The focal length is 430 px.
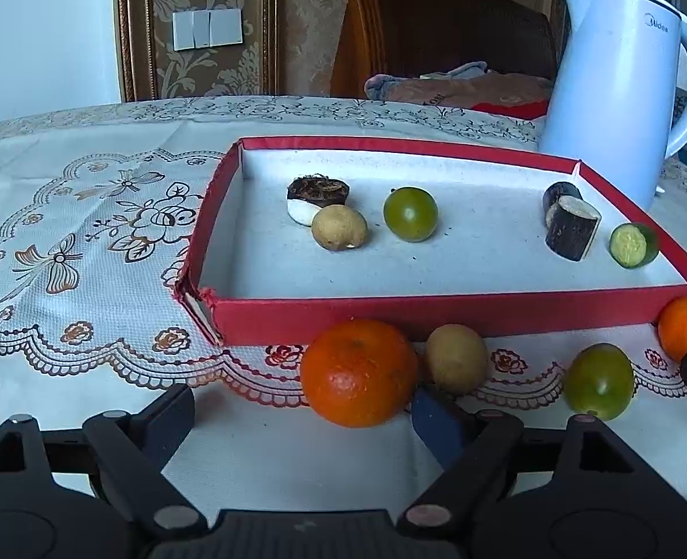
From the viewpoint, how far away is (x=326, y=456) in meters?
0.149

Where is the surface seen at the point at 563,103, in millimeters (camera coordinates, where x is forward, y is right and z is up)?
(382, 234, 182)

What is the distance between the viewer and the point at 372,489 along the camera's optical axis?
0.139 metres

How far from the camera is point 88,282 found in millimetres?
214

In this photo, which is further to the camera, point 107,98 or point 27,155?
point 107,98

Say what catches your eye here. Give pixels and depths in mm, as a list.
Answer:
- longan (456,358): 168 mm
- desk (21,365): 161 mm
- green tomato (598,382): 155 mm
- red box (423,316): 182 mm

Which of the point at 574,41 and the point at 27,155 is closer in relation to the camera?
the point at 574,41

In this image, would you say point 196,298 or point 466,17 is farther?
point 466,17

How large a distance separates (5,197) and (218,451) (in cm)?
33.4

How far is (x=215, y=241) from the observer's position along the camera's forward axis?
226mm

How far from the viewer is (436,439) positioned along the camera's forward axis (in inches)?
4.50

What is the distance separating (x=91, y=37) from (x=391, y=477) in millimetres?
930

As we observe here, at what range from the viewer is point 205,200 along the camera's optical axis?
0.754ft

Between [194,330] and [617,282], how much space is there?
0.271 m

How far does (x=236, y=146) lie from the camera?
0.302 m

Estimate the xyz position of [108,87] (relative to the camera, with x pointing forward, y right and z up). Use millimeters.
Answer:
(741, -483, 409)

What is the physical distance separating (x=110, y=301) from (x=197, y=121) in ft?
1.122

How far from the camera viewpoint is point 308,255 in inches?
9.86
